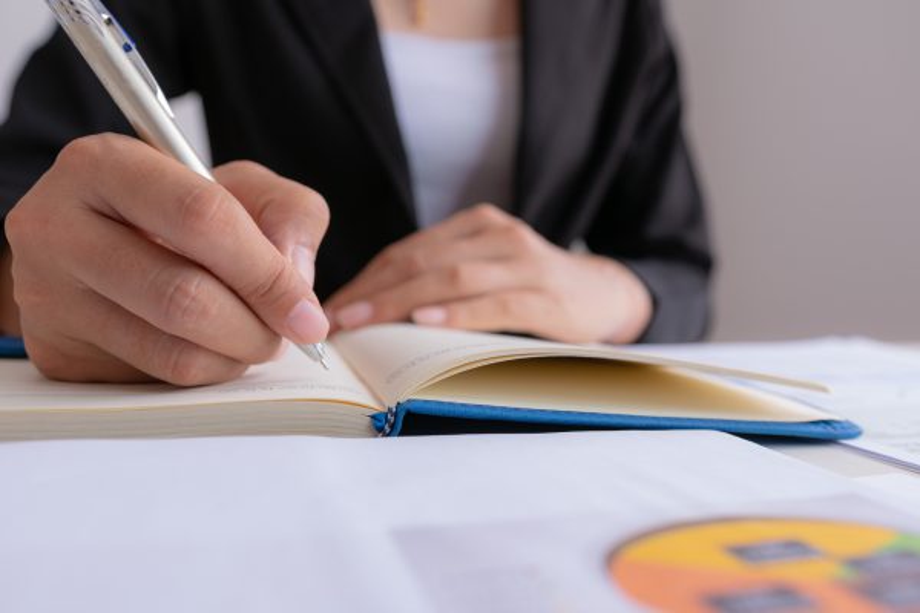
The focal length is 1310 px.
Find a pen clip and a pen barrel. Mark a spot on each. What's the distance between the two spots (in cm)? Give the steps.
Pen clip: pixel (135, 60), depth ≈ 36.5 cm
Pen barrel: pixel (137, 98), depth ≈ 36.4 cm
Difference across the image ≈ 1.1 cm
Depth difference = 36.5 − 36.4 = 0.1 cm
Total distance = √(difference across the image² + depth difference²) = √(1.1² + 0.1²) = 1.1 cm
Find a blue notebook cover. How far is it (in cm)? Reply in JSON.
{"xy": [589, 419], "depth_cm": 35.6}
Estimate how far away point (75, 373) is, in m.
0.398
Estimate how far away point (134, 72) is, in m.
0.362
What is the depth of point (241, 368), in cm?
38.5
